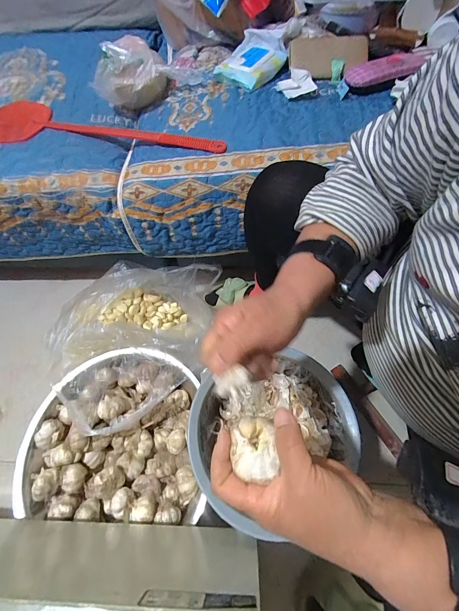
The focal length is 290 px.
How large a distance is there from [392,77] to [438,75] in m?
0.37

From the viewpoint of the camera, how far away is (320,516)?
20.3 cm

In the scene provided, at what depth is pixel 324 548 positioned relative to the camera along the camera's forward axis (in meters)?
0.20

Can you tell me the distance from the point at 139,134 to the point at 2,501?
0.80m

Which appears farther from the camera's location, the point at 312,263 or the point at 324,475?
the point at 312,263

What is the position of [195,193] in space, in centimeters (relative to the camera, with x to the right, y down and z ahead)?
(-6.2, -20.9, 51.0)

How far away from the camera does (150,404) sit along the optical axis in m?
0.61

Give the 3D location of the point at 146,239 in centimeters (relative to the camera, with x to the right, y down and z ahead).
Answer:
(-17.3, -14.4, 59.1)

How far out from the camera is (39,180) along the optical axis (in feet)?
1.67

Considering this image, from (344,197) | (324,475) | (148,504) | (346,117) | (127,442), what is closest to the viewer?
(324,475)

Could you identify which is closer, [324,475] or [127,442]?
[324,475]

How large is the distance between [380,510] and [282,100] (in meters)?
0.60

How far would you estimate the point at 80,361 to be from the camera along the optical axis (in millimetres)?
649

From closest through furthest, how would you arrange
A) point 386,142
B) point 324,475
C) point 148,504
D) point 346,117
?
1. point 324,475
2. point 386,142
3. point 346,117
4. point 148,504

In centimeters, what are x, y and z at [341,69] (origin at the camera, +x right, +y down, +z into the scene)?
(21.4, -45.5, 50.8)

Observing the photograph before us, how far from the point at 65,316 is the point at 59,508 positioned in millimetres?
351

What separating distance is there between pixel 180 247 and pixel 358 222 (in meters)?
0.41

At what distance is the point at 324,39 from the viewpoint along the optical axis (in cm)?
51.3

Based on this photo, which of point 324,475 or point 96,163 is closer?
point 324,475

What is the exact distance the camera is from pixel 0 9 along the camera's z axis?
1.908ft

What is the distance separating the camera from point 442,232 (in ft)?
0.77

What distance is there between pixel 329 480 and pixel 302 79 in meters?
0.63

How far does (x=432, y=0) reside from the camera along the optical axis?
475 mm
